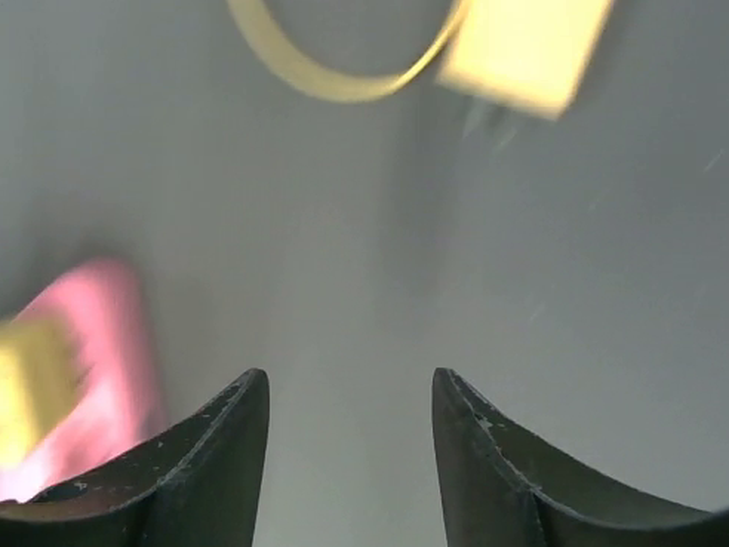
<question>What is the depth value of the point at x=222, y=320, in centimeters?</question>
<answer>~25.6 centimeters</answer>
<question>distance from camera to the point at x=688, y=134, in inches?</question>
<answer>~7.8 inches</answer>
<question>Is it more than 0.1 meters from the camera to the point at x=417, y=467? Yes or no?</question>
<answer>Yes</answer>
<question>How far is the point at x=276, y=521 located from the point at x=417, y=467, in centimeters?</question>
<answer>~8.0 centimeters</answer>
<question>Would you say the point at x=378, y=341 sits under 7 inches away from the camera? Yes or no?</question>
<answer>No</answer>
